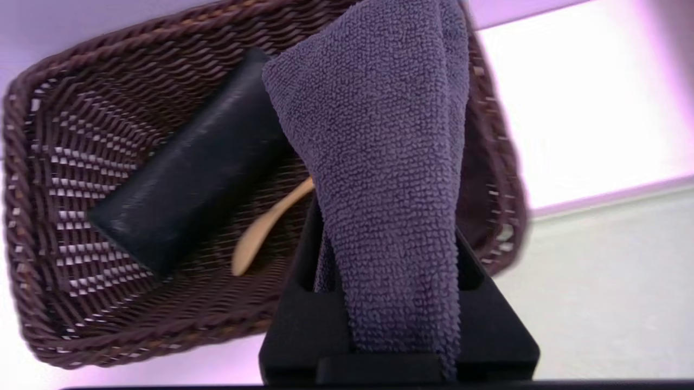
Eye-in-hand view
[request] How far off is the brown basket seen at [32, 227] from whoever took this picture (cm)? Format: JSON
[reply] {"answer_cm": 21.4}
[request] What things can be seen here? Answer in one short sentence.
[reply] A woven basket, a cloth, a spoon, a dark flat item and a black gripper are in view.
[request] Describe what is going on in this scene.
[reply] A black gripper is at the bottom of the view, with a purple-grey cloth standing up between its jaws. Behind it, a brown woven basket holds a black item and a light wooden-looking spoon. The basket rests on a pale surface, with a bright white panel to the right.
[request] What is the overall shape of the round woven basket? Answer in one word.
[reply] Rectangular
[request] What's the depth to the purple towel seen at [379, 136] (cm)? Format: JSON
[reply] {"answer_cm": 6.8}
